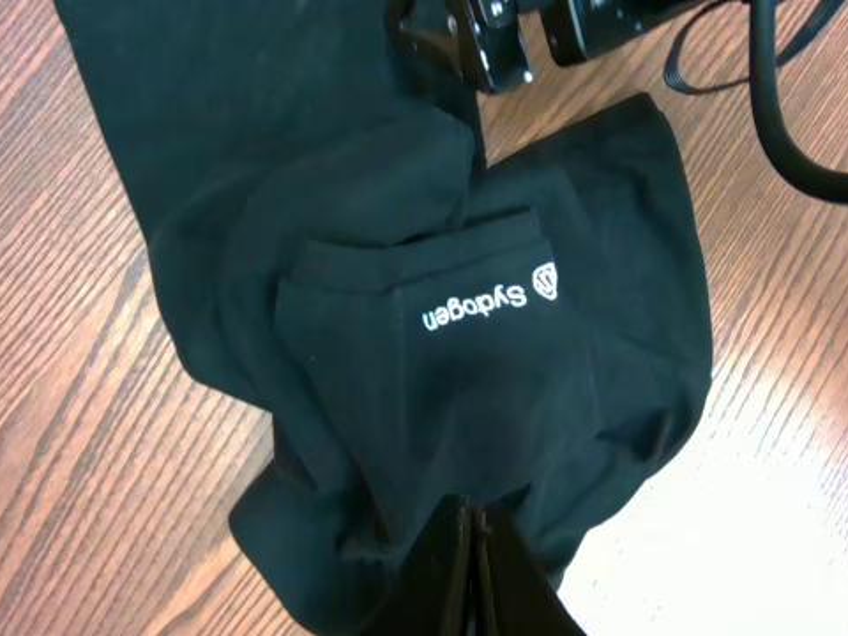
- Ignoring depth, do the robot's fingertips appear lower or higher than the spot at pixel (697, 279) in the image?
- The robot's fingertips are lower in the image.
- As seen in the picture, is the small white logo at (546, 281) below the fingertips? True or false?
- False.
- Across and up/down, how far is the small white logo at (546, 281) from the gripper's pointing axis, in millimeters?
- Move 38 mm right and 43 mm down.
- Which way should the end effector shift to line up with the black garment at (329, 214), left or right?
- Left!
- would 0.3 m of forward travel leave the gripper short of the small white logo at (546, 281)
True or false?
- false
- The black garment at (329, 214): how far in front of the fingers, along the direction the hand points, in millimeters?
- Still 205 mm.
